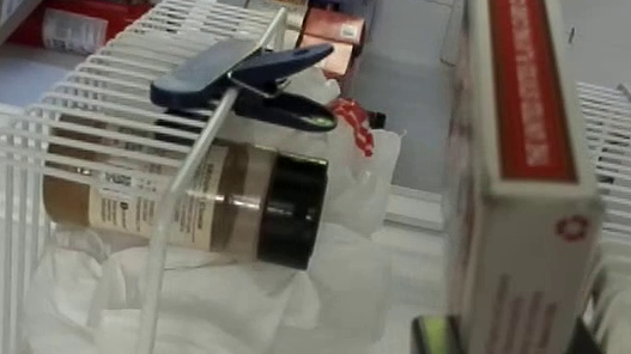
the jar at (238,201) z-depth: 320 millimetres
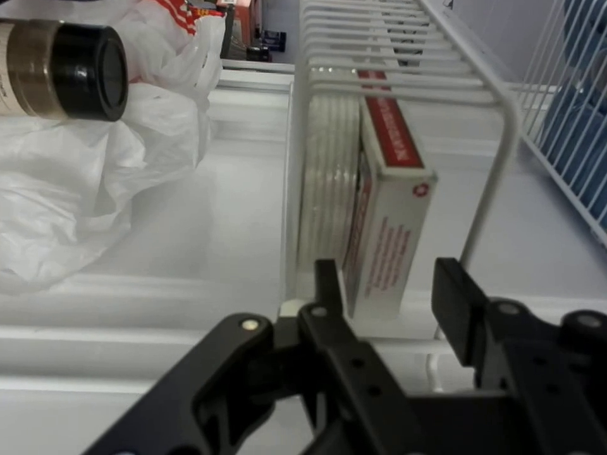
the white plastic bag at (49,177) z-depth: 221 millimetres
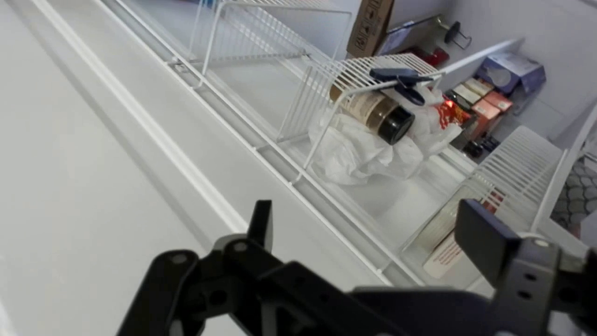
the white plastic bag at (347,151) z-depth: 391 millimetres
